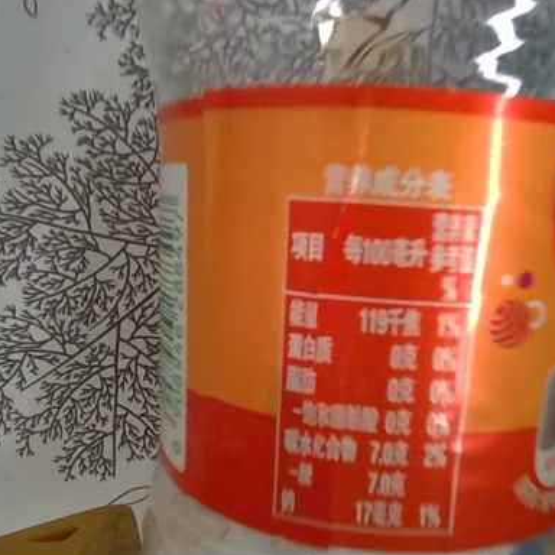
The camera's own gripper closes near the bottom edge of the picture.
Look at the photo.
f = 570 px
> How far is the fingertip position from the orange-labelled bottle at (369,320)?
around 5.6 cm
